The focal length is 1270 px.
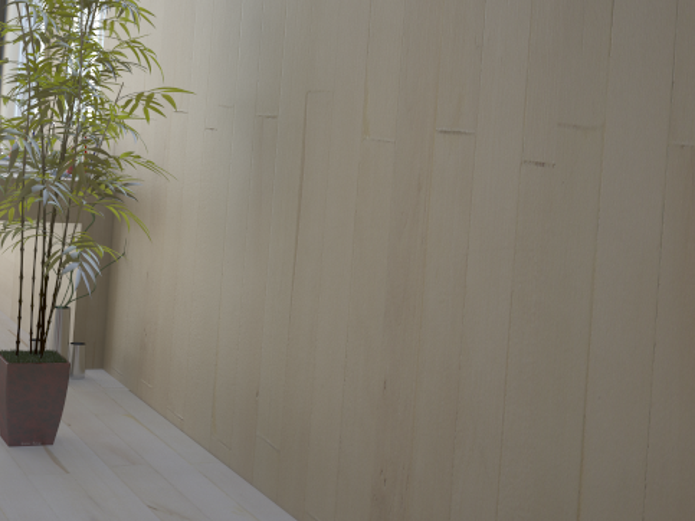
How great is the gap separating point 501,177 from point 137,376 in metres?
2.55

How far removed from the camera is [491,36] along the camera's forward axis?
2.74 metres

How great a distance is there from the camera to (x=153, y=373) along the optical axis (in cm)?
474

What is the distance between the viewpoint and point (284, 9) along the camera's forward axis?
12.3 feet

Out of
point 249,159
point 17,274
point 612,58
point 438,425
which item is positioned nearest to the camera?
point 612,58

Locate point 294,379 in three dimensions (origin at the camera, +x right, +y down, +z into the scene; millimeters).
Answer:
(-150, 327, 3623)

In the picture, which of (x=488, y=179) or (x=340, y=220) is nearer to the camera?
(x=488, y=179)

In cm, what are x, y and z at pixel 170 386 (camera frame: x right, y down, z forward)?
(-62, 44, 456)

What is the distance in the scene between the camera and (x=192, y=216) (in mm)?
4414

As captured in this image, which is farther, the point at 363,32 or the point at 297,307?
the point at 297,307

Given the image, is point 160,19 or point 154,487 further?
point 160,19

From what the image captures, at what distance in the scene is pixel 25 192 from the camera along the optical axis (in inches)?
148

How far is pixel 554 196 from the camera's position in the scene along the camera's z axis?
2532 millimetres

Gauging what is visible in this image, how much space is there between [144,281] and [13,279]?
170 cm

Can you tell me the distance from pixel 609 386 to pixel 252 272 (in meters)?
1.72

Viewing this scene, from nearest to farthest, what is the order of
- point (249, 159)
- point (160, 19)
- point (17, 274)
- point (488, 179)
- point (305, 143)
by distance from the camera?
1. point (488, 179)
2. point (305, 143)
3. point (249, 159)
4. point (160, 19)
5. point (17, 274)

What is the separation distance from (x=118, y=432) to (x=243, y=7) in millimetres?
1480

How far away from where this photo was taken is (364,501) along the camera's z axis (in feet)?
10.6

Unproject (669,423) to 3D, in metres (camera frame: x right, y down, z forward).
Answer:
(0.55, 0.27, 2.24)

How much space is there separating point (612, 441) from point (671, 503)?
0.18m

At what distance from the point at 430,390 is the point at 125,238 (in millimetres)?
2389

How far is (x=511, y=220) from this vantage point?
267cm

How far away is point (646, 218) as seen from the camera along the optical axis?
2288 mm
